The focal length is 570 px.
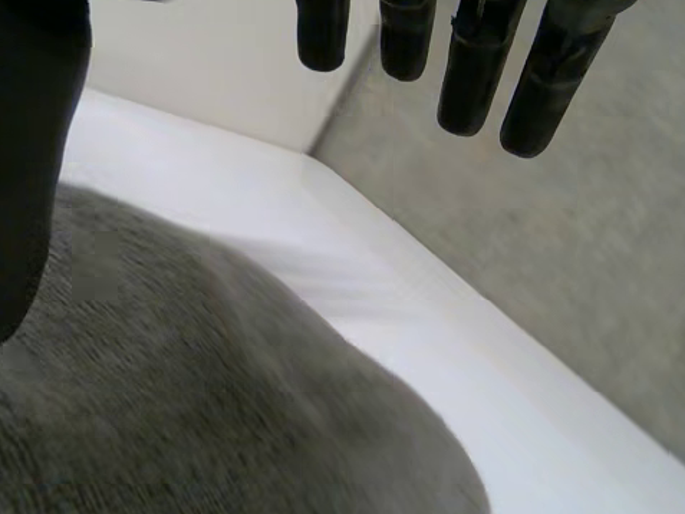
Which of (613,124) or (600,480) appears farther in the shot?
(613,124)

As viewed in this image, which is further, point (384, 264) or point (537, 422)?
point (384, 264)

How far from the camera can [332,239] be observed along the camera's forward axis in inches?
24.09

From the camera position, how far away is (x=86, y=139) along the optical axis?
51.7 cm

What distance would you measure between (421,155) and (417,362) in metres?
0.439

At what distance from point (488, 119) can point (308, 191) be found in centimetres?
25.4

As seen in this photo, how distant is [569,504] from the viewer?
38.6cm

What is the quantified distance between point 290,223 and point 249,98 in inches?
11.84

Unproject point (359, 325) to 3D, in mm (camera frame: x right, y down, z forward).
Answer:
(13, 55, 458)

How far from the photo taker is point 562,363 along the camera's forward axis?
2.185ft

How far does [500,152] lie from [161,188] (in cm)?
44.5

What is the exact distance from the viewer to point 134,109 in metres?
0.673

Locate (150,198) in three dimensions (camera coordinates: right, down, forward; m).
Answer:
(-0.163, -0.049, 0.470)

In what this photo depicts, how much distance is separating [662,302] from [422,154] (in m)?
0.362

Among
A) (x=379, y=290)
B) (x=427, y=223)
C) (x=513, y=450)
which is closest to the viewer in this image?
(x=513, y=450)

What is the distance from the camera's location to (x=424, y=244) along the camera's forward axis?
80.8 cm

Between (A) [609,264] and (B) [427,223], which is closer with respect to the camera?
(A) [609,264]

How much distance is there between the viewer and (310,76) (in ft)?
2.813

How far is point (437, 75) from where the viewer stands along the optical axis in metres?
0.819

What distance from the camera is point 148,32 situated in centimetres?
66.6

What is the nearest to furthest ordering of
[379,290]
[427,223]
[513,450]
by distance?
1. [513,450]
2. [379,290]
3. [427,223]

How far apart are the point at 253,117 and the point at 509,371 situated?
20.26 inches

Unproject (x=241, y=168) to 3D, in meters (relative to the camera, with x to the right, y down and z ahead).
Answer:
(-0.121, -0.106, 0.674)
